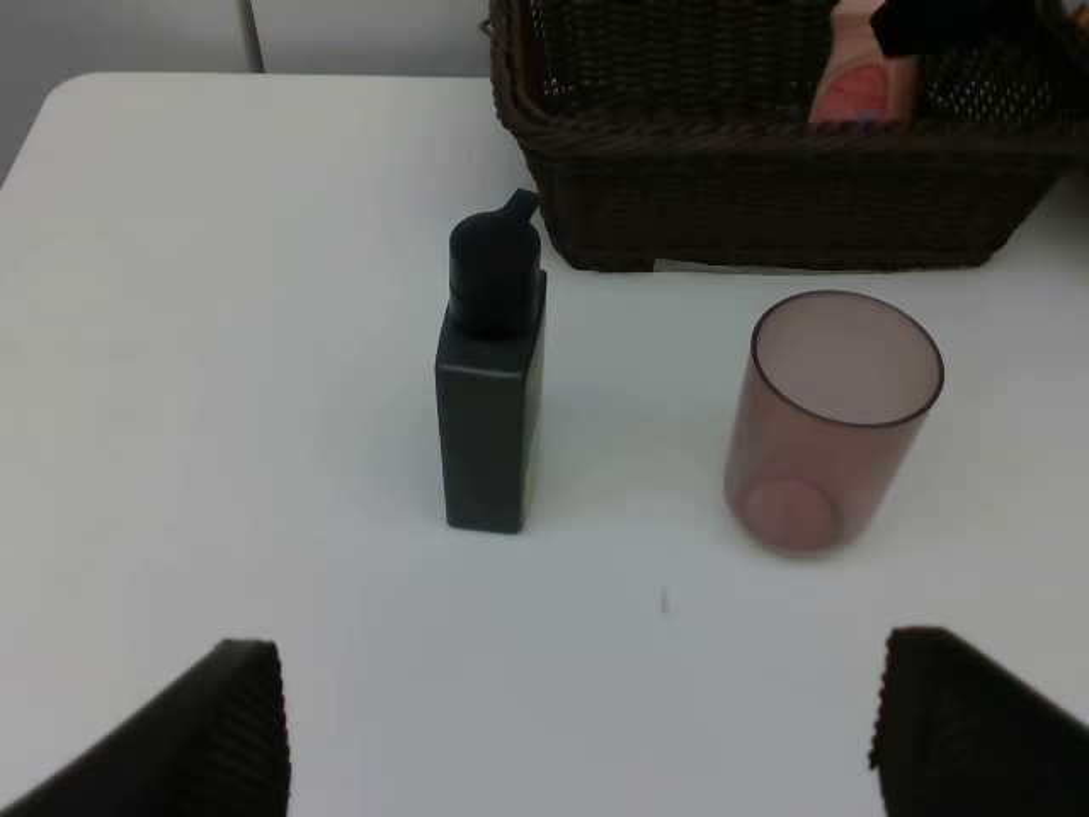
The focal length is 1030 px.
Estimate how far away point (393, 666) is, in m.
0.401
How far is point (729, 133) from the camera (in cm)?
46.1
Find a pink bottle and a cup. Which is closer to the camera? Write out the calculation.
Pink bottle: at (868, 85), depth ≈ 51.8 cm
Cup: at (844, 375), depth ≈ 41.1 cm
Depths: 41.1 < 51.8
Closer to the camera: cup
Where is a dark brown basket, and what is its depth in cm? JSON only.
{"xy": [649, 106], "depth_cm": 64.2}
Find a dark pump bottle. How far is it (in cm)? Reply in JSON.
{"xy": [489, 361], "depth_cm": 36.6}
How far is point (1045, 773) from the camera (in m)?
0.087
